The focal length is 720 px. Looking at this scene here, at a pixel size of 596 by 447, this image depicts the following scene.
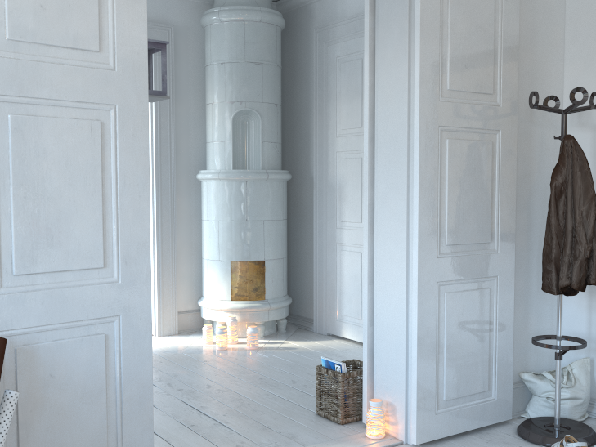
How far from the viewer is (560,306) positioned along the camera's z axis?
3.46 meters

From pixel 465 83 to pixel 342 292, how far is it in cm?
264

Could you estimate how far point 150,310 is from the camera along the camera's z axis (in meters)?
2.58

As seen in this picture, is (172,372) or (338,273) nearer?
(172,372)

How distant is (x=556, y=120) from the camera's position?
391 centimetres

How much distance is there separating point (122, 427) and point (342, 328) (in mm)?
3352

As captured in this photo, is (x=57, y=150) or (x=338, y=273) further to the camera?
(x=338, y=273)

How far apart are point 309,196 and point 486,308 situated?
2812 mm

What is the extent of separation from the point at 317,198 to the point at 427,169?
2696 millimetres

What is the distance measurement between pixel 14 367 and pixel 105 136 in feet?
2.62

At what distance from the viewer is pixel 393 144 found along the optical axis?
3.40 m

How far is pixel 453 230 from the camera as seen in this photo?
339 centimetres

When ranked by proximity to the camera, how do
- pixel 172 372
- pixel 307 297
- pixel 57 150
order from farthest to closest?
pixel 307 297
pixel 172 372
pixel 57 150

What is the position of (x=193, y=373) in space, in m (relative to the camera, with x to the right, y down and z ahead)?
(-0.68, 0.98, 4.70)

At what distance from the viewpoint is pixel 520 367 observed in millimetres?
3831

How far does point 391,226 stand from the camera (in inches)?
135

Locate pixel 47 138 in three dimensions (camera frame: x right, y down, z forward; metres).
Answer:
(-0.79, -0.27, 2.30)

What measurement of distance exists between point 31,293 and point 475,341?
2.12 m

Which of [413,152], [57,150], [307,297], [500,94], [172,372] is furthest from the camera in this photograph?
[307,297]

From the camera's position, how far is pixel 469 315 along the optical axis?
3.48 metres

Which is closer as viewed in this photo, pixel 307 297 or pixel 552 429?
pixel 552 429

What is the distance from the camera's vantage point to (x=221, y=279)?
18.8 ft

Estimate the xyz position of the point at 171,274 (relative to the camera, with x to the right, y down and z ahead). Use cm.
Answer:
(-103, 42, 592)
